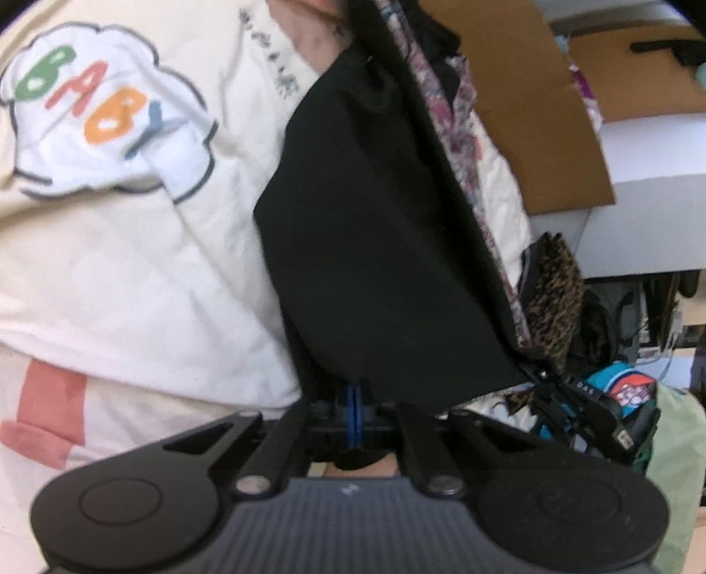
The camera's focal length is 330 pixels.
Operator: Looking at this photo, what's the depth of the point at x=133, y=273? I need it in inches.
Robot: 5.2 in
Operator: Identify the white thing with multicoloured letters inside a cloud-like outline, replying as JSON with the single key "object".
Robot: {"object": "white fabric item with a printed design"}
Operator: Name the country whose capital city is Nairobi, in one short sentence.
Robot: Nairobi is the capital of Kenya.
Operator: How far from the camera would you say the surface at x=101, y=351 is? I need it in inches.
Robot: 4.7 in
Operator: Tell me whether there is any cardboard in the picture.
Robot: Yes, there is cardboard in the picture.
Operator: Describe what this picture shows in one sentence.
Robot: A dark gripper reaches over a pile of fabric, with a black piece in the middle, a white piece with colourful lettering on the left, and boxes and assorted items on the right.
